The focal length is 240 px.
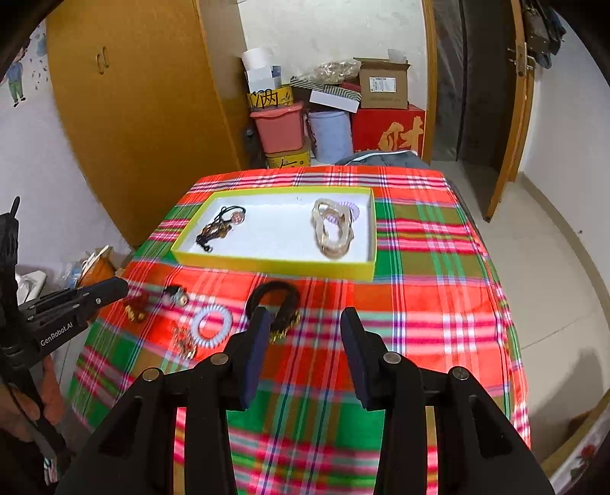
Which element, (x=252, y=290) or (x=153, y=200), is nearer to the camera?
(x=252, y=290)

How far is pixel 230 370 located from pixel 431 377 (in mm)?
73

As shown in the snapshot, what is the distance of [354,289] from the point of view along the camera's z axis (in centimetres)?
26.0

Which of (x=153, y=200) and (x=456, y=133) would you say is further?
(x=456, y=133)

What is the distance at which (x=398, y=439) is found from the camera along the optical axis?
0.043 meters

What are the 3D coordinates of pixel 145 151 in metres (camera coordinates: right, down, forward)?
(-0.610, -0.404, 0.693)

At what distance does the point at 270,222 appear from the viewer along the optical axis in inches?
14.22

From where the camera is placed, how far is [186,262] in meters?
0.313

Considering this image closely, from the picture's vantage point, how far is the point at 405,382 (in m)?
0.065

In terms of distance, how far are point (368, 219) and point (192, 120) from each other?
0.689 meters

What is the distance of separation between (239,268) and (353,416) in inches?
8.58

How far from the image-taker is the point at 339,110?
87.9 cm

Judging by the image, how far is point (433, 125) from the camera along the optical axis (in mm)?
1043

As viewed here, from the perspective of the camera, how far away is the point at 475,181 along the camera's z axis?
1277mm

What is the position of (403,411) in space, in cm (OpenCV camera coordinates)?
(2.9, 4.5, 5.2)

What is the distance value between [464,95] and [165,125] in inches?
71.42

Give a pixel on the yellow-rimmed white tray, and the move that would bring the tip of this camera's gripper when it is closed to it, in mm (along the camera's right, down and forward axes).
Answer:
(275,265), offset (-34, -25, 144)

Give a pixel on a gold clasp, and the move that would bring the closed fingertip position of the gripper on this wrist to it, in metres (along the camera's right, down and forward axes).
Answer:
[291,323], offset (-0.013, 0.034, 0.110)

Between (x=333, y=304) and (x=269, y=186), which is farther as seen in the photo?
(x=269, y=186)
